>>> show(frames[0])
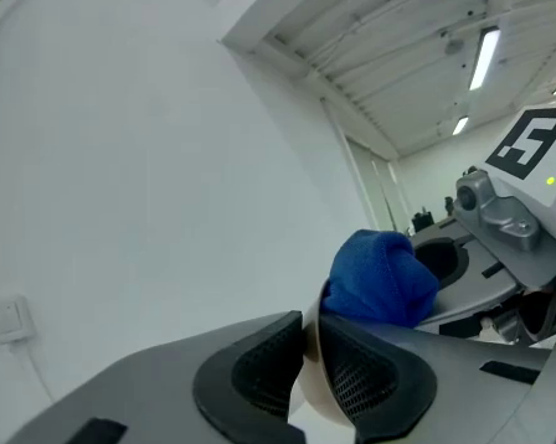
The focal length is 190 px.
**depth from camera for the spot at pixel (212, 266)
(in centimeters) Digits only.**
52.6

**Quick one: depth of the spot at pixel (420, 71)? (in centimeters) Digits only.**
145.3

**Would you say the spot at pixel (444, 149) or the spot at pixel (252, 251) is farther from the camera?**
spot at pixel (444, 149)

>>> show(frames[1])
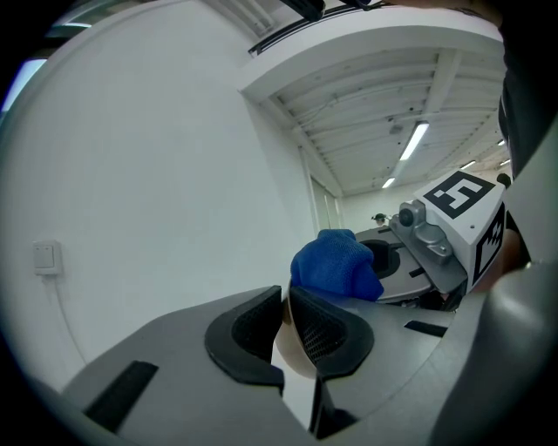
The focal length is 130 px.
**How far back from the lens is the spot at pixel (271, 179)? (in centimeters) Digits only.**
94.9

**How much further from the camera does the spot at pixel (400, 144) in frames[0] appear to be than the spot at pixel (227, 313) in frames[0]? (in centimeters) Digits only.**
342.4

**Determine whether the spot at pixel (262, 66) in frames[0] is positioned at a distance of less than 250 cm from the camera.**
yes

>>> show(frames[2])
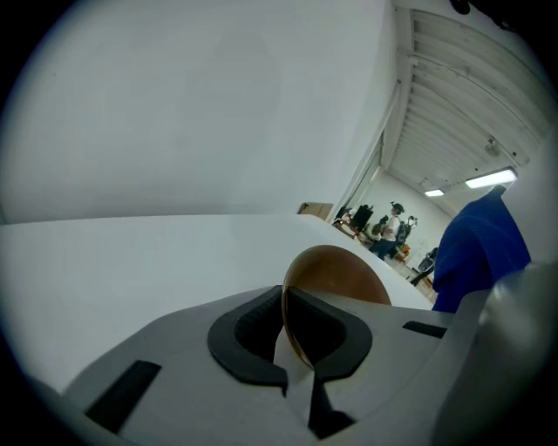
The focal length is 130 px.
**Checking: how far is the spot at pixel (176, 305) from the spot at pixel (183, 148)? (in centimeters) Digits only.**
26.7

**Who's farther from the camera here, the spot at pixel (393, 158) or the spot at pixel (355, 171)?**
spot at pixel (393, 158)

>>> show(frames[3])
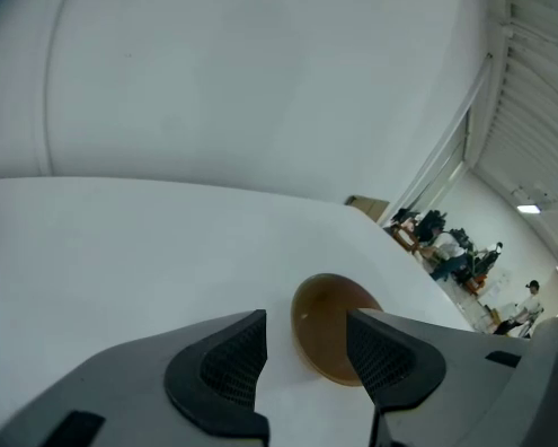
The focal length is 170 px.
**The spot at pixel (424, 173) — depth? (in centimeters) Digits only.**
111.0

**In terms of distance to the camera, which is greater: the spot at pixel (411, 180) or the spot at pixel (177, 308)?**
spot at pixel (411, 180)

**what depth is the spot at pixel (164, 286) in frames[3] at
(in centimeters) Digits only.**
16.4

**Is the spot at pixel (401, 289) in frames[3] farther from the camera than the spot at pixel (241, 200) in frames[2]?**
no

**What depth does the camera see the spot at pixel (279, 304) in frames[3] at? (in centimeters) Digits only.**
19.4

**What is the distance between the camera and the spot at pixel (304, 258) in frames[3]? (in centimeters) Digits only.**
28.1

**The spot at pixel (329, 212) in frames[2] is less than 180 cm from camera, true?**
yes

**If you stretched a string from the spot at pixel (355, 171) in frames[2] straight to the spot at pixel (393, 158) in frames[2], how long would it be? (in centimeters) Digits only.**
356.9

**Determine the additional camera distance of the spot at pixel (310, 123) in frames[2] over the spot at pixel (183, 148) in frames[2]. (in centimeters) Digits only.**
20.1

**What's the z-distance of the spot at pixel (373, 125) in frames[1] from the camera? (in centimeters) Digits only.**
146.2

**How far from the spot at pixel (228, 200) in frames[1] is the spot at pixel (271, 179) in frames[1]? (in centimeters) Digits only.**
44.0

